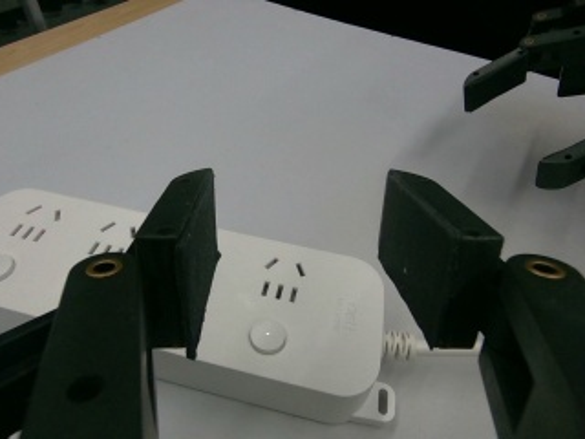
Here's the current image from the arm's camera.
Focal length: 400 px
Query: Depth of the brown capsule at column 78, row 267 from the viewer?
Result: Not in this picture
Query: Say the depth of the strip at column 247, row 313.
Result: Roughly 168mm
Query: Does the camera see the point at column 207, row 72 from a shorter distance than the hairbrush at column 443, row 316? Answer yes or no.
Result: Can't see any hairbrush
